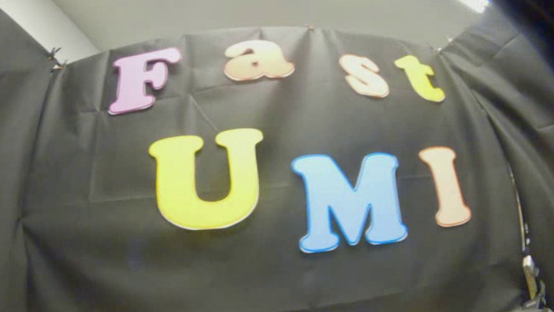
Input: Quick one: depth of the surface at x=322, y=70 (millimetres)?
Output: Roughly 1034 mm.
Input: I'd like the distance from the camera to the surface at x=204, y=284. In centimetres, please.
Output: Roughly 65.0 cm.
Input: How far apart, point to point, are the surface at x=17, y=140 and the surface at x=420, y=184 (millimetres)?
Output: Roughly 1480 mm.
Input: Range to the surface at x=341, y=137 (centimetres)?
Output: Roughly 90.1 cm.
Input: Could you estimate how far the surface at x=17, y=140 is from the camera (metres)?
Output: Roughly 0.649 m.
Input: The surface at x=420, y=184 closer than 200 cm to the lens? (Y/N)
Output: Y.
